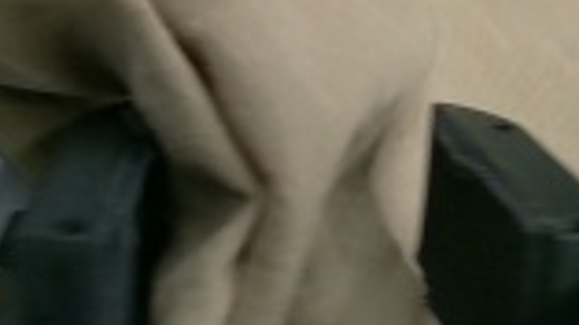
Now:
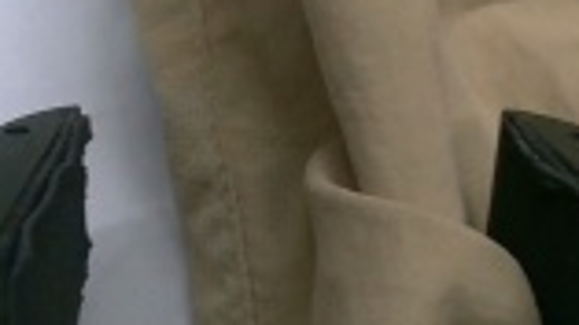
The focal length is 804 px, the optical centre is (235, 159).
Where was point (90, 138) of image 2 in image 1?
on the gripper
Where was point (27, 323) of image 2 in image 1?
on the gripper
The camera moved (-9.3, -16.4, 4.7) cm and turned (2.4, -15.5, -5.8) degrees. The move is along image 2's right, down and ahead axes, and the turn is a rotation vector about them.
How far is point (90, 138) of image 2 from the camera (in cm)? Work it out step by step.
Same point in image 1: it moves with the camera, so can't triangulate
Estimated depth ≈ 11.0 cm
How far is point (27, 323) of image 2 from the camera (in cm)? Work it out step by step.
Same point in image 1: it moves with the camera, so can't triangulate
Estimated depth ≈ 7.5 cm
